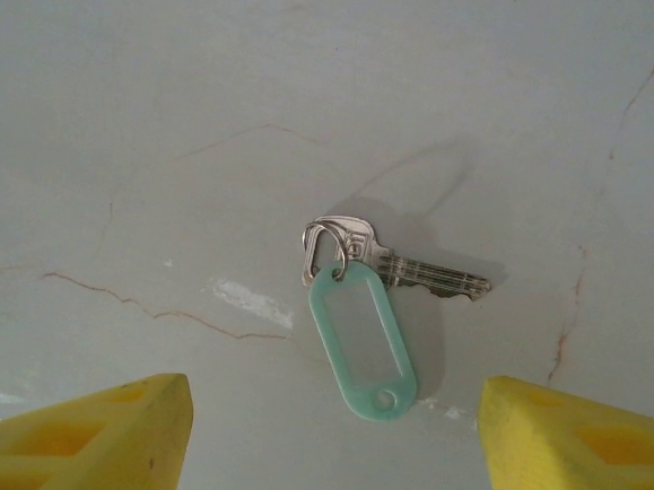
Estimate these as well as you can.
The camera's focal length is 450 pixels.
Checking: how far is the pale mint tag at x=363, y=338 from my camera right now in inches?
5.1 inches
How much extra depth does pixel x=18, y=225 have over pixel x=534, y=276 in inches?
1.8 inches
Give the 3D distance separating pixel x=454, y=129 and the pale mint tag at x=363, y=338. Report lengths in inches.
2.5 inches
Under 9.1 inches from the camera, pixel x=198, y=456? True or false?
true
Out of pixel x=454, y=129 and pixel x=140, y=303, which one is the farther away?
pixel x=140, y=303
